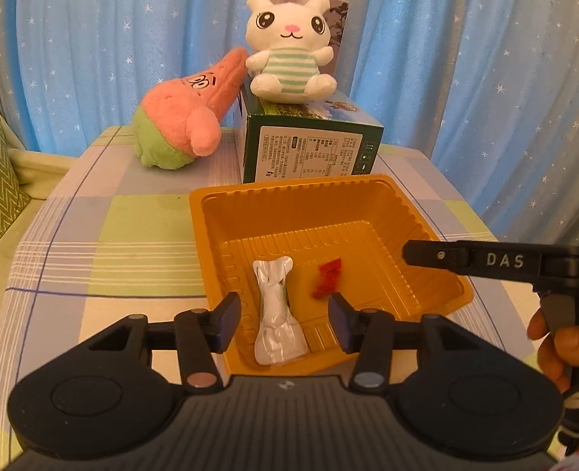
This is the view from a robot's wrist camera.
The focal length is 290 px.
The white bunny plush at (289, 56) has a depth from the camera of 32.8 cm.
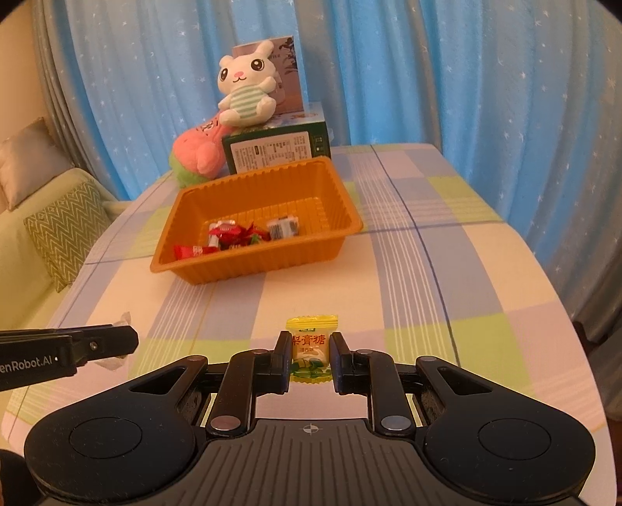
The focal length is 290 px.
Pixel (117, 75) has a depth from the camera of 81.4 cm.
